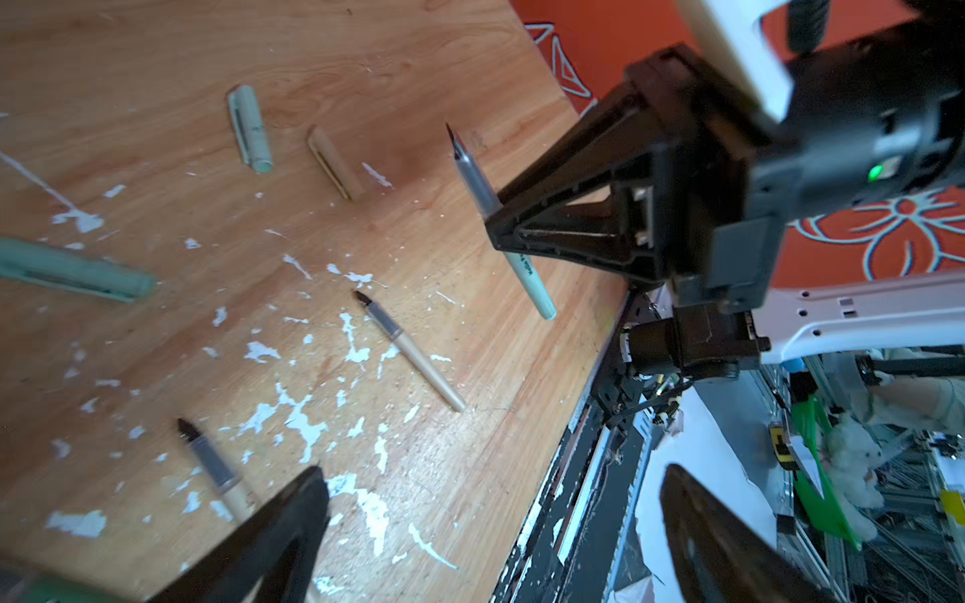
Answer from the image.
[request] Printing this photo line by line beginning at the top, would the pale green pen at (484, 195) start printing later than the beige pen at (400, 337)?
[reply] no
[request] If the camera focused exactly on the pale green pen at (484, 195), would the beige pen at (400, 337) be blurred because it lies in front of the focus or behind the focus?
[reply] behind the focus
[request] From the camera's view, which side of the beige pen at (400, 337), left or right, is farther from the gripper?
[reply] left
